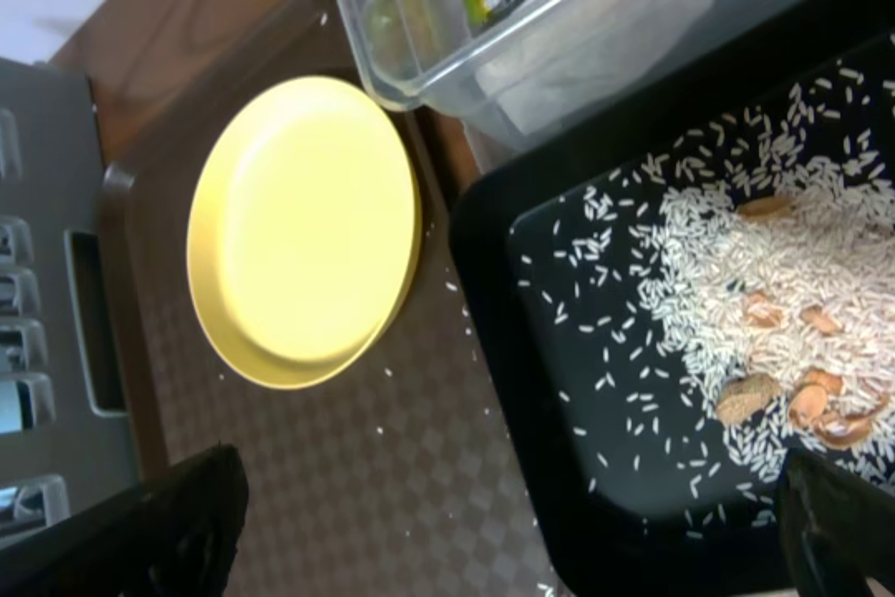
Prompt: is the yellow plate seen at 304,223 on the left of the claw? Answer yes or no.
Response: yes

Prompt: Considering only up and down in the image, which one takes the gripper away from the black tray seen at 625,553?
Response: up

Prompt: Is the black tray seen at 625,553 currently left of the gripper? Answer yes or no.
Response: no

